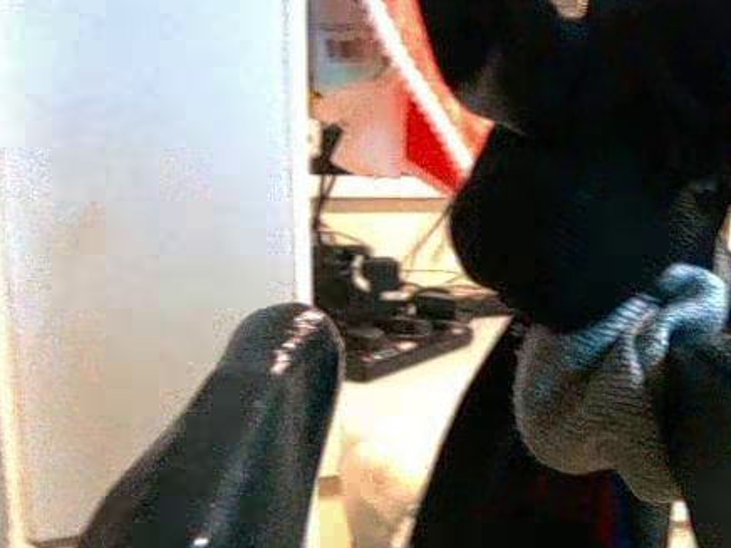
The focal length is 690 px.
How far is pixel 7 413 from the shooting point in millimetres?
308

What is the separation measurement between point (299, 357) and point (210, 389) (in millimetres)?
13

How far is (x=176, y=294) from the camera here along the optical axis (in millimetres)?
317

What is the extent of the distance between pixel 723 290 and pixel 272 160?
0.245m

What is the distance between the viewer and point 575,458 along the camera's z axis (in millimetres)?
97

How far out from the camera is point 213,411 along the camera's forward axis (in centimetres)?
7.2

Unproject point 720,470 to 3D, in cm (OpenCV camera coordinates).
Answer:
(4.2, 2.3, 7.7)

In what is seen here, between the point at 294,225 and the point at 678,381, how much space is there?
0.834 feet

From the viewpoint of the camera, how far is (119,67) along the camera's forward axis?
0.288 meters

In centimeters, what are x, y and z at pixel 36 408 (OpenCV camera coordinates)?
(-14.4, 5.9, 31.1)

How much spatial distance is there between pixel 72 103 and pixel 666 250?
25.9 centimetres

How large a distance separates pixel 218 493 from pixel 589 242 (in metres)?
0.060

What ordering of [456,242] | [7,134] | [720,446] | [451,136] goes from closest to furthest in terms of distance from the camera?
[720,446]
[456,242]
[7,134]
[451,136]

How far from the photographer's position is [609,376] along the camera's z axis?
0.092m

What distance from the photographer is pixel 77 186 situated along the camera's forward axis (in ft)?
0.966

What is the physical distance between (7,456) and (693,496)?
0.308 m

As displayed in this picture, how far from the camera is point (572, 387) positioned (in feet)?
0.315

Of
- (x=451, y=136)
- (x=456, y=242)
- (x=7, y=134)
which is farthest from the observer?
(x=451, y=136)

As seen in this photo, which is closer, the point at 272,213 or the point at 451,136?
the point at 272,213

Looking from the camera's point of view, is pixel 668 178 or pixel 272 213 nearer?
pixel 668 178

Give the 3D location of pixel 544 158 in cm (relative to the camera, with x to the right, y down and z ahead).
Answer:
(2.5, -1.6, 9.5)

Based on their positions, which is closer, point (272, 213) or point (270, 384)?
point (270, 384)

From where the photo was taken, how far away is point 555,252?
0.095 metres
